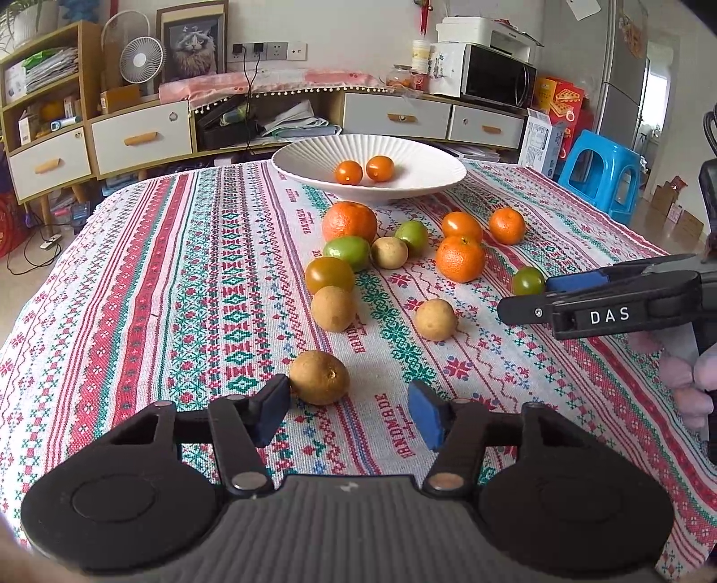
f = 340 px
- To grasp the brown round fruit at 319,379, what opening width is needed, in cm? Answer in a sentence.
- For the brown round fruit at 319,379, the width is 2.8 cm.
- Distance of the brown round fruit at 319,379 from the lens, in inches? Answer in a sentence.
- The brown round fruit at 319,379 sits 5.8 in from the camera.
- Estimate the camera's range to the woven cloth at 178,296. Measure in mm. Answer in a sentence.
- The woven cloth at 178,296 lies at roughly 209 mm from the camera.
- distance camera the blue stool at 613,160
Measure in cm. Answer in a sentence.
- The blue stool at 613,160 sits 98.9 cm from the camera.
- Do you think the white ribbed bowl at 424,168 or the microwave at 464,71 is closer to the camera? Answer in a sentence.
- Of the two, the white ribbed bowl at 424,168 and the microwave at 464,71, the one nearest the camera is the white ribbed bowl.
